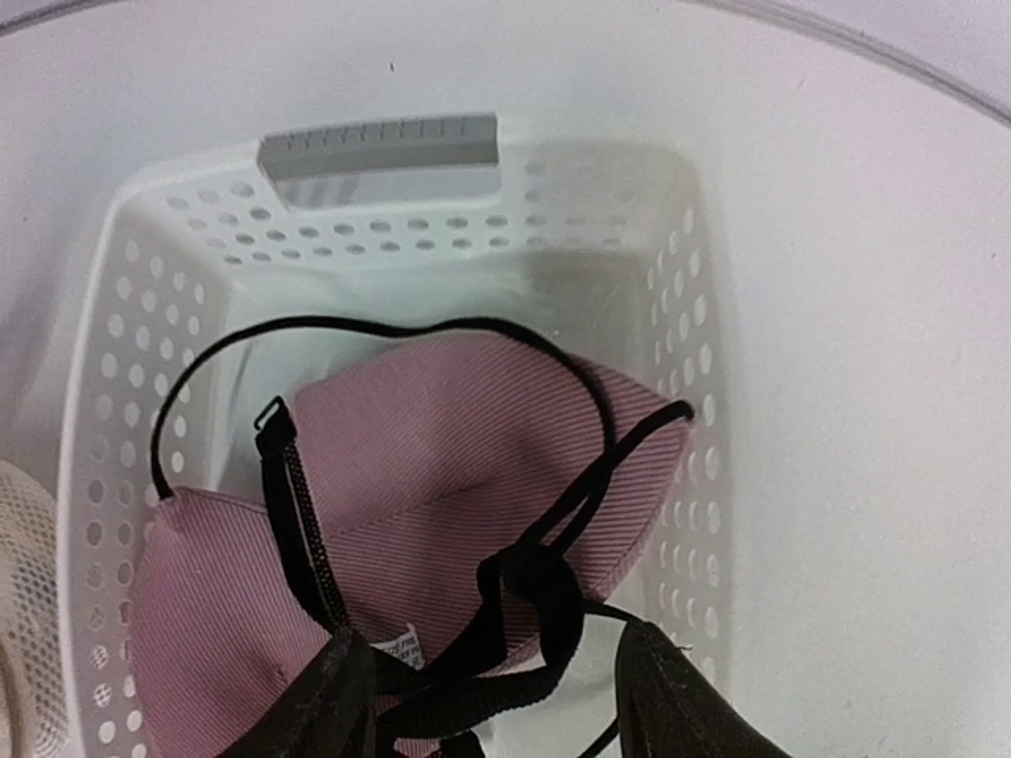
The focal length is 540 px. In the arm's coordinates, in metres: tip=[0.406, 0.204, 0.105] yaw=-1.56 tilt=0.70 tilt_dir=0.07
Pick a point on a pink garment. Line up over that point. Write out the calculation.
Pink garment: at (436, 446)
Spot straight below the gripper: (509, 601)
Offset right in the image ≈ -0.025 m
Offset up in the image ≈ 0.050 m
Image right, in the arm's axes = (cos(yaw), sin(yaw)) = (cos(-1.56), sin(-1.56)) = (0.011, -1.000)
Image up, in the arm's axes = (-sin(yaw), cos(yaw)) = (1.000, 0.011)
Move = offset right × image right + offset up × image up = -0.025 × (0.011, -1.000) + 0.050 × (1.000, 0.011) = (0.050, 0.026) m
New position = tip + move = (0.406, 0.204) + (0.050, 0.026) = (0.456, 0.230) m
Distance to move = √(0.050² + 0.026²) = 0.056 m
Lined up before moving (within 0.02 m)? 0.056 ≥ 0.02, so no
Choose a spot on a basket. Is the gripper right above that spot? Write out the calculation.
Basket: at (427, 220)
Spot straight below the gripper: (509, 601)
Offset right in the image ≈ -0.028 m
Offset up in the image ≈ 0.131 m
Image right, in the arm's axes = (cos(yaw), sin(yaw)) = (cos(-1.56), sin(-1.56)) = (0.011, -1.000)
Image up, in the arm's axes = (-sin(yaw), cos(yaw)) = (1.000, 0.011)
Move = offset right × image right + offset up × image up = -0.028 × (0.011, -1.000) + 0.131 × (1.000, 0.011) = (0.131, 0.029) m
New position = tip + move = (0.406, 0.204) + (0.131, 0.029) = (0.537, 0.233) m
Distance to move = √(0.131² + 0.029²) = 0.134 m
Lined up (within 0.02 m)? 0.134 ≥ 0.02, so no
